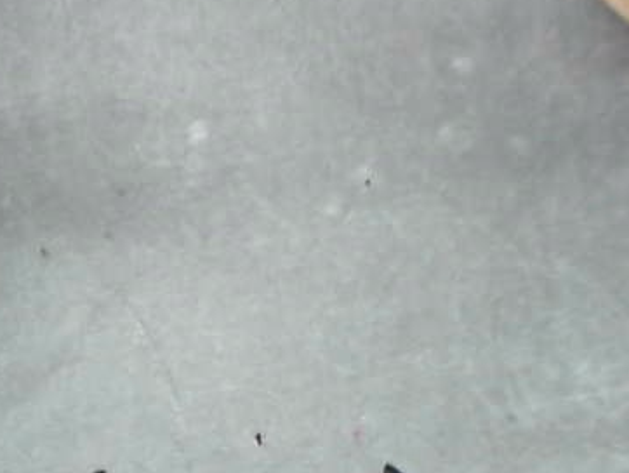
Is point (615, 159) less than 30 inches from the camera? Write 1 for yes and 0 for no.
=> 1
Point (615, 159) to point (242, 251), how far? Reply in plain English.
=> Going straight from point (615, 159) to point (242, 251) covers 7.0 inches.
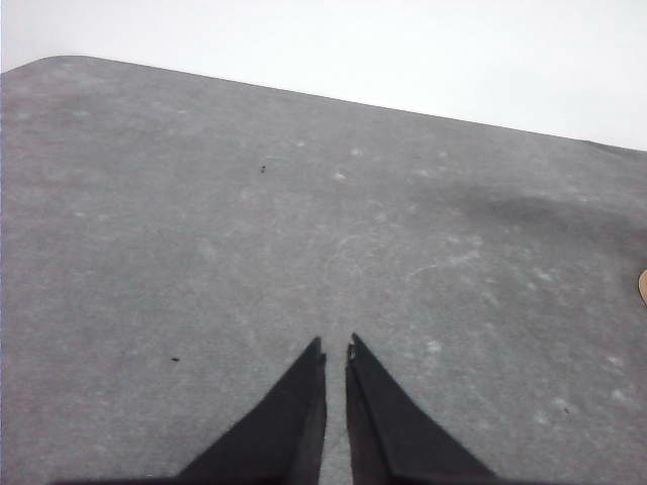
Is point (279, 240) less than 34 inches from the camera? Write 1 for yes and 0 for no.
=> 1
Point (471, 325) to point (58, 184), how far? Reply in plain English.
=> Going straight from point (471, 325) to point (58, 184) covers 13.4 inches.
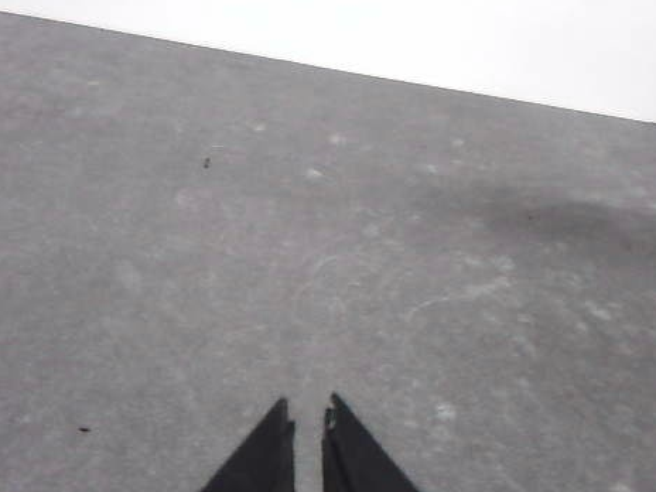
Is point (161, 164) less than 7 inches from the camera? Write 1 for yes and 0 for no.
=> 0
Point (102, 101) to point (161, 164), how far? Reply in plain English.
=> Going straight from point (102, 101) to point (161, 164) covers 4.7 inches.
